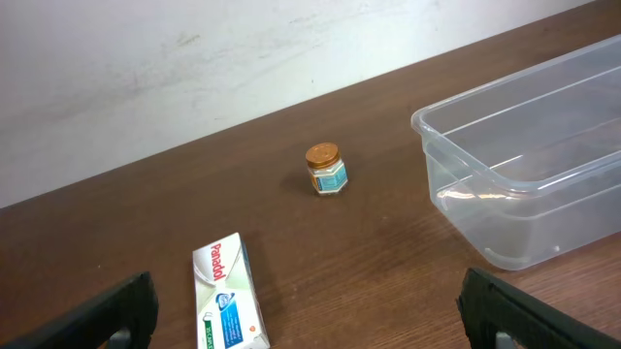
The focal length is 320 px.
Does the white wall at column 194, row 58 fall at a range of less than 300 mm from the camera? No
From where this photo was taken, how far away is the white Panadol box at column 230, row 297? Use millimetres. Approximately 265 mm.
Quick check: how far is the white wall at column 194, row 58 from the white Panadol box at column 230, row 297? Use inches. That's roughly 17.1 in.
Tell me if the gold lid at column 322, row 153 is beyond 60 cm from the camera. No
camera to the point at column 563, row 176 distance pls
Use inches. 7.8 in or so.
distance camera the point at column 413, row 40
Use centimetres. Around 61.7 cm.
